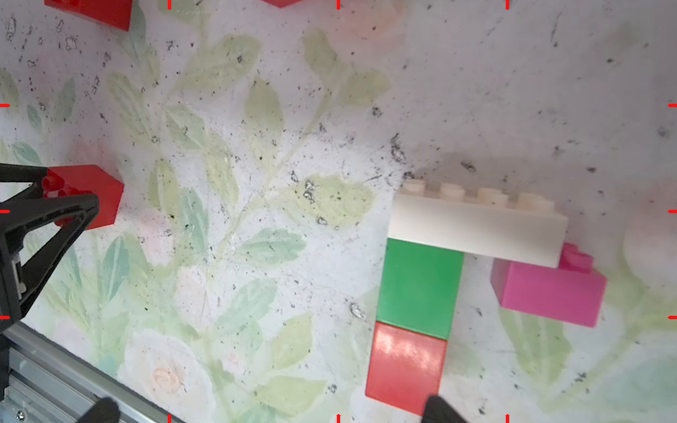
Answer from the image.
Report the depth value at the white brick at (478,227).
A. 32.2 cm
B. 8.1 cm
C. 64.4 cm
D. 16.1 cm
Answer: D. 16.1 cm
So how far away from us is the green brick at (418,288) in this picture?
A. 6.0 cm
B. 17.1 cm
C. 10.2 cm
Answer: B. 17.1 cm
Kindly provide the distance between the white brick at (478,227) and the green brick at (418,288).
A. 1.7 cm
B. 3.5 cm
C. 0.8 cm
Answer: B. 3.5 cm
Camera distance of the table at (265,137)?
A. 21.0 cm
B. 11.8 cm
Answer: A. 21.0 cm
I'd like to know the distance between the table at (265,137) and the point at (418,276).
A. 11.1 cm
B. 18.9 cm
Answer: A. 11.1 cm
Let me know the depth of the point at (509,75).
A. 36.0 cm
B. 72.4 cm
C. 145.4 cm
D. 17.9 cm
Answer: D. 17.9 cm
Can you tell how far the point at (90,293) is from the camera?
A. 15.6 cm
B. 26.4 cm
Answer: B. 26.4 cm
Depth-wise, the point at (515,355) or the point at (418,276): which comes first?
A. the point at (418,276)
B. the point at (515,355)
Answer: A. the point at (418,276)
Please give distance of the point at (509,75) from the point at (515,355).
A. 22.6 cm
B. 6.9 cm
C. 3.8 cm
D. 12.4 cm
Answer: D. 12.4 cm
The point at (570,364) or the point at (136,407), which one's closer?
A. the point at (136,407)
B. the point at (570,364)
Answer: B. the point at (570,364)
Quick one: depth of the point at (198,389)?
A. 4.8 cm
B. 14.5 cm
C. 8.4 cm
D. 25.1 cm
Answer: D. 25.1 cm
